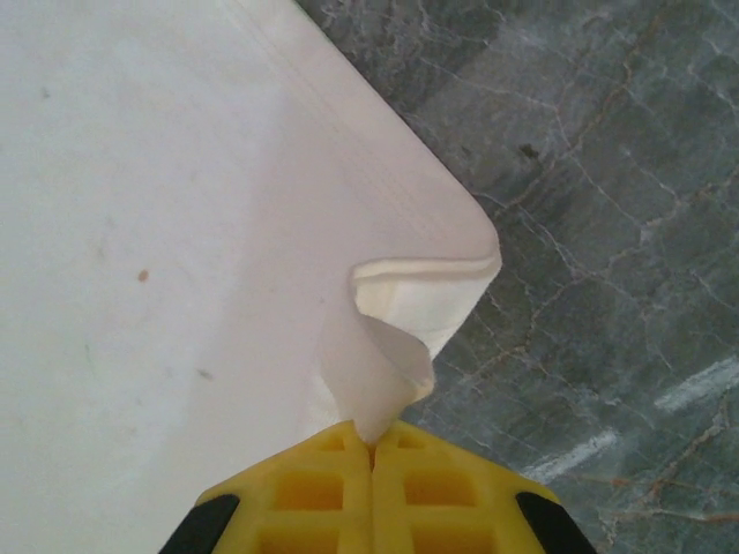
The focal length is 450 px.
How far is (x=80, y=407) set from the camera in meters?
0.200

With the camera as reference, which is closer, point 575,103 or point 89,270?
point 575,103

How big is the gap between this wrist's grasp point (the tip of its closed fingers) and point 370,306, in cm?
5.6

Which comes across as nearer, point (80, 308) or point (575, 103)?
point (575, 103)

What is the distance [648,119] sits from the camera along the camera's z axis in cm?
12.0

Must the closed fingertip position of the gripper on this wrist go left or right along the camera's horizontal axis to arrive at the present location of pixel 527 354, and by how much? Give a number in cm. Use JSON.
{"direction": "right", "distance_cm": 4.7}

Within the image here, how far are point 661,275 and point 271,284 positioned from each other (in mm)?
122

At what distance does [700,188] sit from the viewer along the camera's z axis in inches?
4.69

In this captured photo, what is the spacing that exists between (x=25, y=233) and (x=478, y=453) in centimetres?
20.6

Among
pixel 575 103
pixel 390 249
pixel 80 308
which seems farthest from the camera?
pixel 80 308

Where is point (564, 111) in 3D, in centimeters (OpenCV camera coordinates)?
(5.3, -4.6, 12.6)

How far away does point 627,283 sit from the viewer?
12.8cm

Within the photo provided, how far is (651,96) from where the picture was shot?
11.9 cm

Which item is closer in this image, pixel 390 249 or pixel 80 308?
pixel 390 249

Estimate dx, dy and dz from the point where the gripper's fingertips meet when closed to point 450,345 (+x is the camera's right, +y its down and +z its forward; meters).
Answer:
(0.024, -0.012, 0.052)

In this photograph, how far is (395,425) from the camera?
86 millimetres

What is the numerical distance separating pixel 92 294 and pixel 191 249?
0.181ft

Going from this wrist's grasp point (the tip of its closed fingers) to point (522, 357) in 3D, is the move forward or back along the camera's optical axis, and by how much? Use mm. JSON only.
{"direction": "forward", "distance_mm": 46}

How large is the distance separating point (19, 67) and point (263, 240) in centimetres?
12.9

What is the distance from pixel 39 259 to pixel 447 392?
181 mm

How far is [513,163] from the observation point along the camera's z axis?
0.132 m

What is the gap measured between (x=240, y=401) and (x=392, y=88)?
0.125 meters

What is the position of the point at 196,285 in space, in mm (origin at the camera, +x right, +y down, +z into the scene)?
(-67, 5, 171)

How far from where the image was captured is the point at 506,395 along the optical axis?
142 mm

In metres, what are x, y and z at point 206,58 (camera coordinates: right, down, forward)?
(-0.059, -0.075, 0.156)

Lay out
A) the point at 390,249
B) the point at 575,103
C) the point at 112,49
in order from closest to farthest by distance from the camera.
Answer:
1. the point at 575,103
2. the point at 390,249
3. the point at 112,49

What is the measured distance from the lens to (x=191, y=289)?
172mm
